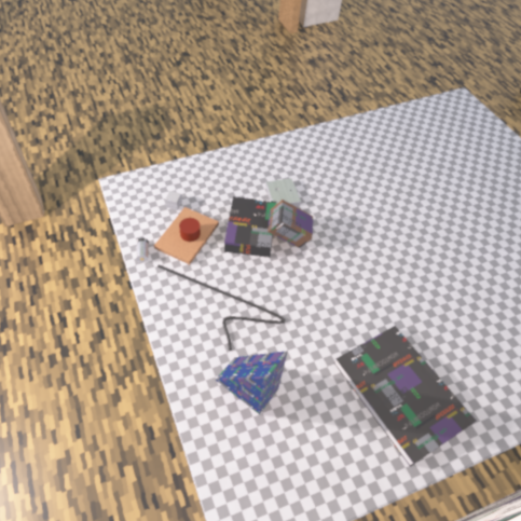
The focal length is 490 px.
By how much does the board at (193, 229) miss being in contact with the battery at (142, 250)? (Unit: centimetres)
1.1 cm
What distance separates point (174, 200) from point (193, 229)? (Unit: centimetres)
11.2 cm
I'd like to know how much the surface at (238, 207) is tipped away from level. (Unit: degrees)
0°
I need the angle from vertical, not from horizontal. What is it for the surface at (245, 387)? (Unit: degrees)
0°
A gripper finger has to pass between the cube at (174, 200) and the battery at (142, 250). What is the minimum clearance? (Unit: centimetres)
11.5 cm
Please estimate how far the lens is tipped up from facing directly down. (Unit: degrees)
36°
